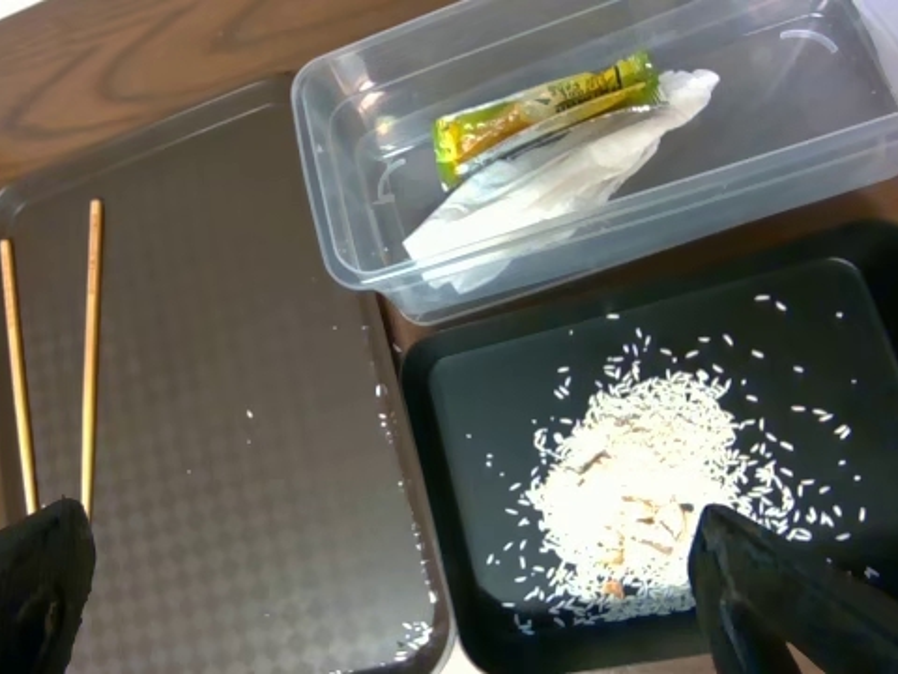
**Question:** In this image, how far are the gripper's fingertips from the black tray @ x=885, y=356 (inches)? Return JSON.
**Answer:** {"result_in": 13.8}

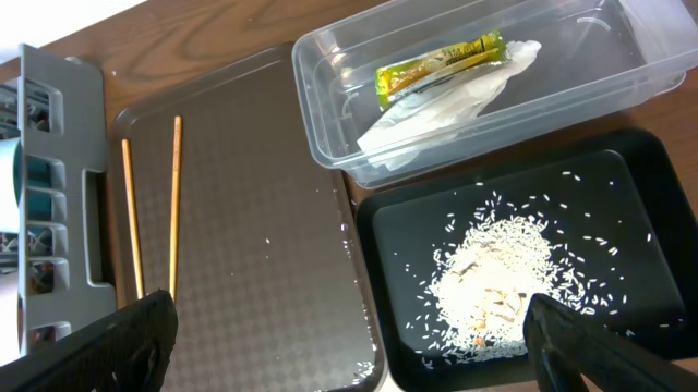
**Question:** In this image, how far are the gripper's fingertips from the black tray @ x=638, y=207 (inches)? Return JSON.
**Answer:** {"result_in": 13.8}

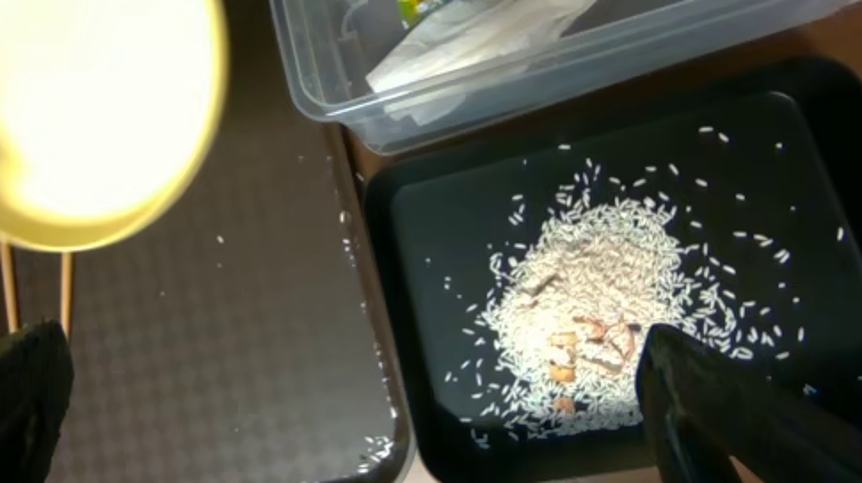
**Question:** In this image, how far are the gripper's fingertips from the black tray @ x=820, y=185 (inches)? Return JSON.
**Answer:** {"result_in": 13.8}

